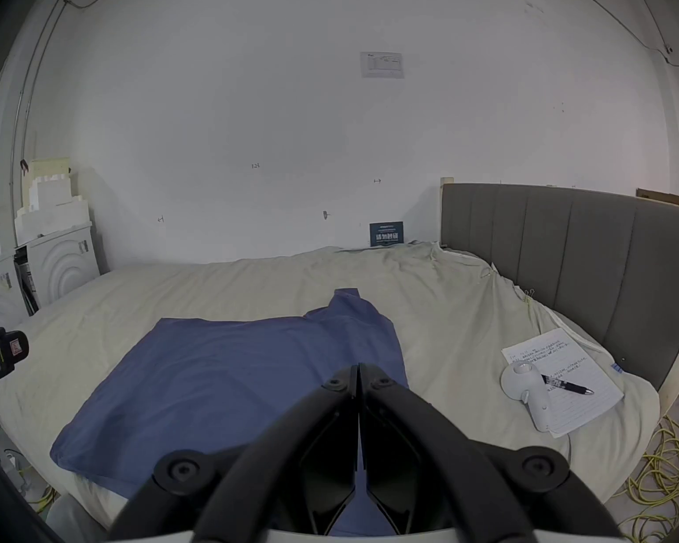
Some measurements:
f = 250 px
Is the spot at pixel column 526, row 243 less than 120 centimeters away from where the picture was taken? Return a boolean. True
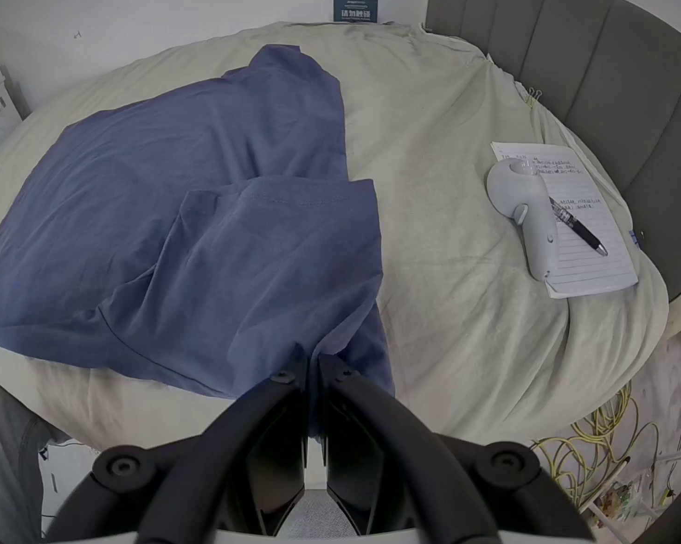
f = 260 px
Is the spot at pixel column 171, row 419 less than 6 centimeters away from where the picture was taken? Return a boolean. False
